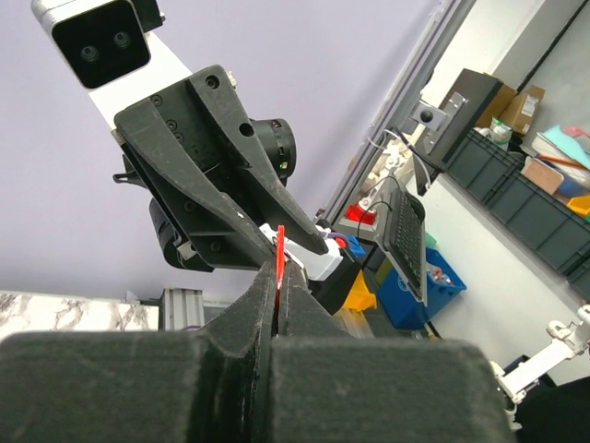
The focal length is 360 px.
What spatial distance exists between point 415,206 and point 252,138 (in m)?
0.89

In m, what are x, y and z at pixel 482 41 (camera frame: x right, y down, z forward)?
(1.332, -1.329, 2.570)

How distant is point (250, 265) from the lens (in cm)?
19.6

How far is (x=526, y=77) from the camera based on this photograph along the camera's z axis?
2632mm

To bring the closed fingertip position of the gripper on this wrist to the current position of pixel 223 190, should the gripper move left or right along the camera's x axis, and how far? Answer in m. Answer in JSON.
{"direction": "left", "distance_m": 0.039}

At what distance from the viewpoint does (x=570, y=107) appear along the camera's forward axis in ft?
7.66

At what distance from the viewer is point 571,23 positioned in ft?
7.96

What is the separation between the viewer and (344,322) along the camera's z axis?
41.53 inches

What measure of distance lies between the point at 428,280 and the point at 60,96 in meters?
2.12

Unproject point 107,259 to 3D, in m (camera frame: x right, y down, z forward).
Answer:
(-0.405, 0.072, 0.765)

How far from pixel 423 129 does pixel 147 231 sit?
1.946 ft

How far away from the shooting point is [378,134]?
71.0 centimetres

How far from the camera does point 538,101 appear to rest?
2.44 meters

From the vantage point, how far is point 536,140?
2.20 meters

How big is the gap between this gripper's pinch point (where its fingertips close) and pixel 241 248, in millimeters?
52

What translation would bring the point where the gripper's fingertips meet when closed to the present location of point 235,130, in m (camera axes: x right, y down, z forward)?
(-0.028, -0.071, 0.049)

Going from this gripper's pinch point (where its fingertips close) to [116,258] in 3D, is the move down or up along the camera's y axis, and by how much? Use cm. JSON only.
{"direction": "down", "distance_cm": 5.2}

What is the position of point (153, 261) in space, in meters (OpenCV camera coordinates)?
(-0.322, 0.080, 0.805)

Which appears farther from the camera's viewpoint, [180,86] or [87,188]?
[87,188]

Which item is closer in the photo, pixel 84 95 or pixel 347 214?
pixel 84 95

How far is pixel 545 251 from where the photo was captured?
6.509 feet

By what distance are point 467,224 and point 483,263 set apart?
0.965 ft

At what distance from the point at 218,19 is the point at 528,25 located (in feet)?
8.78

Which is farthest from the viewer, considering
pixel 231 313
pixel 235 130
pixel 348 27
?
pixel 348 27

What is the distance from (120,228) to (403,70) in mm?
628

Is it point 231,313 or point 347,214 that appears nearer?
point 231,313

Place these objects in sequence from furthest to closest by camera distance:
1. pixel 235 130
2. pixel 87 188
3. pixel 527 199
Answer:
1. pixel 527 199
2. pixel 87 188
3. pixel 235 130
